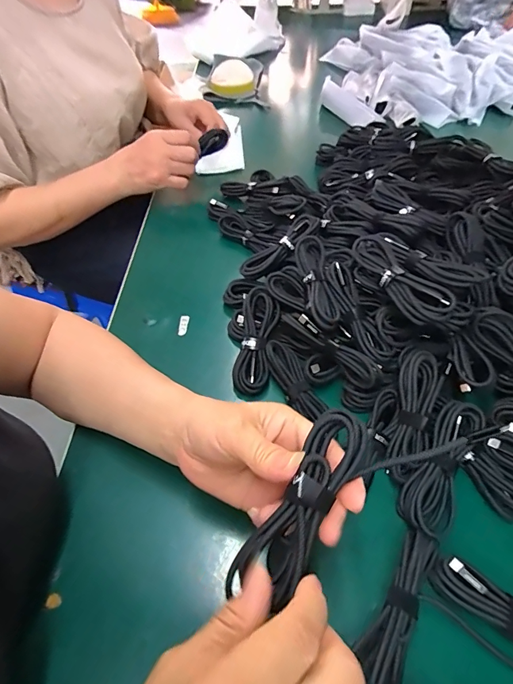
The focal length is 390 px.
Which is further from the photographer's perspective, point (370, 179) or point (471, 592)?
point (370, 179)

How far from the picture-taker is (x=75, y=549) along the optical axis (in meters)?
0.319

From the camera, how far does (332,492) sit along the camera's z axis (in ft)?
0.681

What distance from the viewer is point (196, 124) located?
644mm

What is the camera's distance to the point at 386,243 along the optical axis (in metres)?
0.385

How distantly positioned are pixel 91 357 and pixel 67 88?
0.411 m

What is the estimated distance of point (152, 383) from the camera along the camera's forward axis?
1.028ft

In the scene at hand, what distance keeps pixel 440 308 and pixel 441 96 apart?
0.625 metres

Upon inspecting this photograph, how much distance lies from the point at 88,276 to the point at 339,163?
0.468m

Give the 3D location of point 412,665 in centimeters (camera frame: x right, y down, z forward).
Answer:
(10.3, 21.5, 25.8)

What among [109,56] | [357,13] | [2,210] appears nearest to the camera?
[2,210]

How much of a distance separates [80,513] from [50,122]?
0.505 meters

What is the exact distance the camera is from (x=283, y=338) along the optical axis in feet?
1.331

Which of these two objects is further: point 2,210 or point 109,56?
point 109,56

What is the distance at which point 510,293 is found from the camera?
356 millimetres

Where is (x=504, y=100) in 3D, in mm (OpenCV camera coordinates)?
(459, -449, 721)

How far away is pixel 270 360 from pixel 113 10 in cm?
65.7

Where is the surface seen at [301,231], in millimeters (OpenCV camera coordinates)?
(53, -132, 463)

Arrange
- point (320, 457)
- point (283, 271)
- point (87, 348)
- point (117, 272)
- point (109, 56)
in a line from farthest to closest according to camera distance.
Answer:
point (117, 272)
point (109, 56)
point (283, 271)
point (87, 348)
point (320, 457)

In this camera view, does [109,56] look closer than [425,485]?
No

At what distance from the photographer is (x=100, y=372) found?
1.101 feet

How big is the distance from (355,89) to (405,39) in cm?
23.0

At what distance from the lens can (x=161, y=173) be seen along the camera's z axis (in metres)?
0.534
